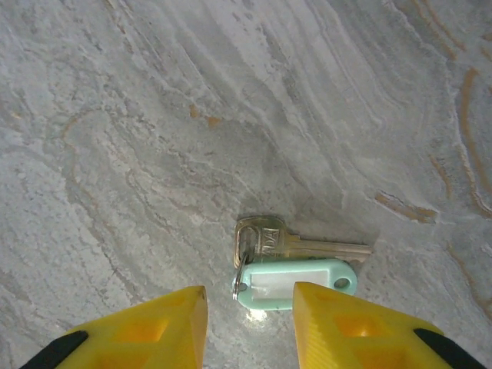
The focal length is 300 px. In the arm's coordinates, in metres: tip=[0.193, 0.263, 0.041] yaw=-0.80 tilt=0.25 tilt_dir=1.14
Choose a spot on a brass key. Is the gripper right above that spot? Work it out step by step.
Brass key: at (262, 236)
Where the gripper would land: (255, 262)
Offset right in the image ≈ 0.003 m
Offset up in the image ≈ 0.009 m
Image right, in the arm's axes = (cos(yaw), sin(yaw)) = (cos(-0.80), sin(-0.80)) = (0.697, -0.717)
Image up, in the arm's axes = (-sin(yaw), cos(yaw)) = (0.717, 0.697)
Move = offset right × image right + offset up × image up = 0.003 × (0.697, -0.717) + 0.009 × (0.717, 0.697) = (0.009, 0.004) m
Target = tip + move = (0.193, 0.263) + (0.009, 0.004) = (0.202, 0.267) m
Length of the move = √(0.009² + 0.004²) = 0.010 m
Lined up (within 0.02 m)? 0.010 < 0.02, so yes
